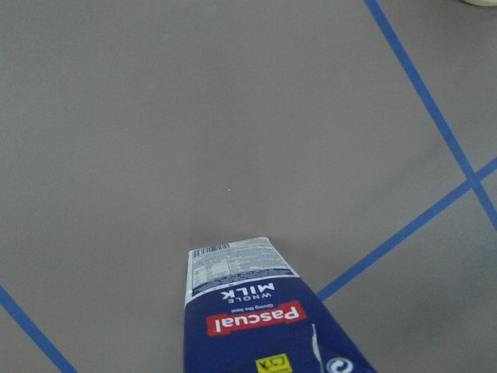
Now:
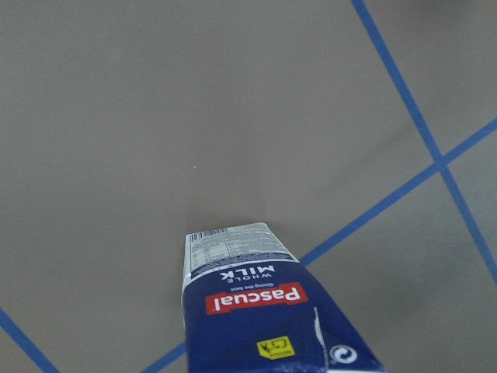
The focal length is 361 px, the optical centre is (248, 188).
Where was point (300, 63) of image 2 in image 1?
out of view
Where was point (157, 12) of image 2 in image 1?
out of view
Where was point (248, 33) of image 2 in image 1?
out of view
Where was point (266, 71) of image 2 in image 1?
out of view
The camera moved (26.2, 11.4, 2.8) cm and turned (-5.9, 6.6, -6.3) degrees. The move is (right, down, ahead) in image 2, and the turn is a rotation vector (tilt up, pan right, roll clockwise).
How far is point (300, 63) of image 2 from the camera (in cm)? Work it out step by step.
Match in image 1: out of view, so can't triangulate
Depth by eye: about 31.1 cm
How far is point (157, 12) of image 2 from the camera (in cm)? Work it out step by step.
Match in image 1: out of view, so can't triangulate
Depth by eye: about 28.3 cm
